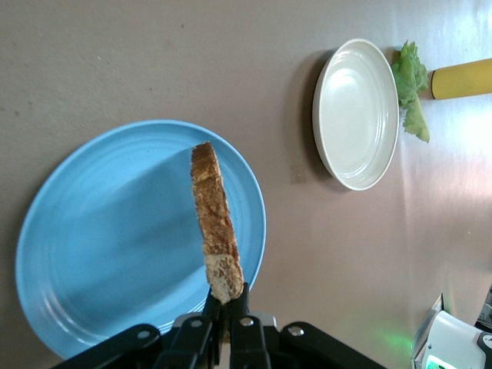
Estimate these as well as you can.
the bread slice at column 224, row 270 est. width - 0.6 inches
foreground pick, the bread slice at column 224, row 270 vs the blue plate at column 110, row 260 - the bread slice
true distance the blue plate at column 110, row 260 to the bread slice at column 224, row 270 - 5.0 inches
